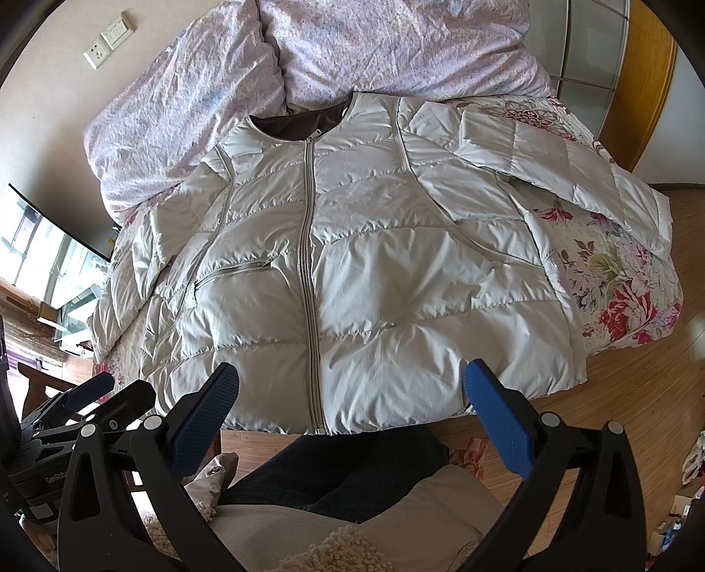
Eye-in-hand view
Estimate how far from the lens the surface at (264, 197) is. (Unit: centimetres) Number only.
39.1
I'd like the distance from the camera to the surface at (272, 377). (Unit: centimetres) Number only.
26.2
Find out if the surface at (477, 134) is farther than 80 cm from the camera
no
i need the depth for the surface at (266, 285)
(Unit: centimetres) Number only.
30.9
